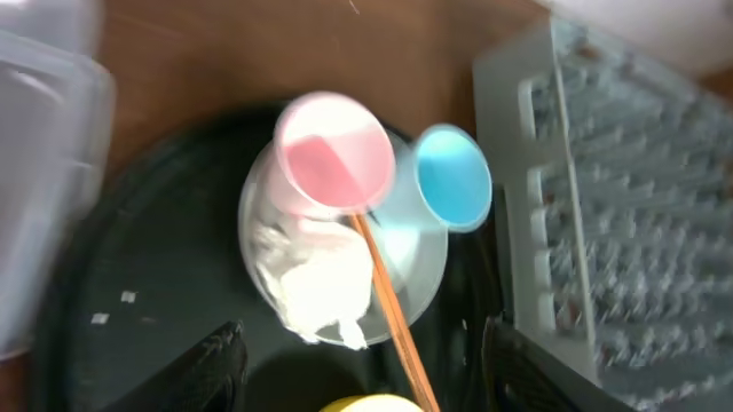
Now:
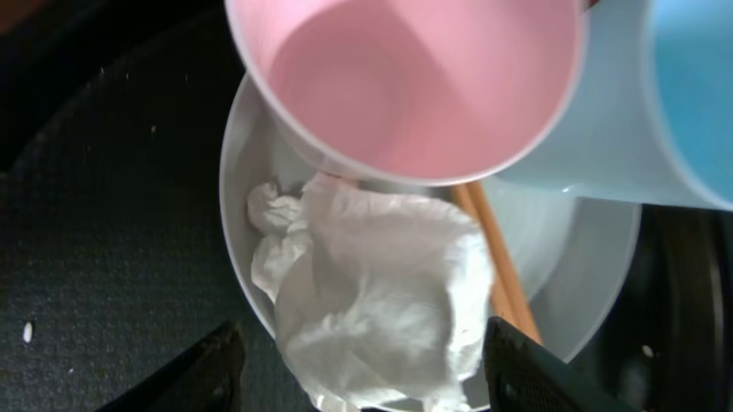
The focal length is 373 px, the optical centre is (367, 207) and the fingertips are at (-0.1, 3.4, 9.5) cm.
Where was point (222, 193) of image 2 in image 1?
[242, 225]
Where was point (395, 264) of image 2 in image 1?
[328, 251]
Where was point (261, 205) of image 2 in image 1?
[258, 233]
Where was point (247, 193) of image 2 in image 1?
[251, 227]
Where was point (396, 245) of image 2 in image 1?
[325, 245]
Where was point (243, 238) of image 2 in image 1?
[250, 248]
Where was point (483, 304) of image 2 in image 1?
[370, 282]
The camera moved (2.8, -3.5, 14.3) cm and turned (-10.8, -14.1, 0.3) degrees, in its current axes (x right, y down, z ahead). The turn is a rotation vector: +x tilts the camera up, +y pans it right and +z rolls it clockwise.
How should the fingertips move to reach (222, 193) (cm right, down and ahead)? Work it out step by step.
Same point in image 1: (242, 225)
Lens distortion: small
With the camera's turn undone = (242, 225) rotated by (10.8, 14.1, -0.3) degrees = (338, 155)
Parallax in x = 338 − 222 = 116 px
Pixels from centre = 338 − 367 = -29 px
Depth = (focal length × move right − pixels from centre × move ahead) / parallax = (373 × 2.8 − (-29) × 14.3) / 116 = (1044.4 − (-414.7)) / 116 = 1459.1 / 116 = 12.6 cm
Right of the camera = (x − centre x) × depth / focal length = (222 − 367) × 12.6 / 373 = -4.9 cm
Down from the camera = (y − centre y) × depth / focal length = (193 − 207) × 12.6 / 373 = -0.5 cm
Offset = (right, down, depth) − fingertips = (-4.9, -0.5, 12.6) − (-0.1, 3.4, 9.5) = (-4.8, -3.9, 3.1) cm
Between the fingers? no
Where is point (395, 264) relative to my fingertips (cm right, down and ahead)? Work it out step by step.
Same point in image 1: (328, 251)
Lens distortion: small
With the camera's turn undone = (328, 251) rotated by (10.8, 14.1, -0.3) degrees = (421, 180)
Parallax in y = 180 − 264 = -84 px
Pixels from centre = 180 − 207 = -27 px
Depth = (focal length × move down − pixels from centre × move ahead) / parallax = (373 × (-3.5) − (-27) × 14.3) / (-84) = (-1305.5 − (-386.1)) / (-84) = -919.4 / (-84) = 10.9 cm
Right of the camera = (x − centre x) × depth / focal length = (395 − 367) × 10.9 / 373 = 0.8 cm
Down from the camera = (y − centre y) × depth / focal length = (264 − 207) × 10.9 / 373 = 1.7 cm
Offset = (right, down, depth) − fingertips = (0.8, 1.7, 10.9) − (-0.1, 3.4, 9.5) = (0.9, -1.7, 1.4) cm
Between the fingers? no
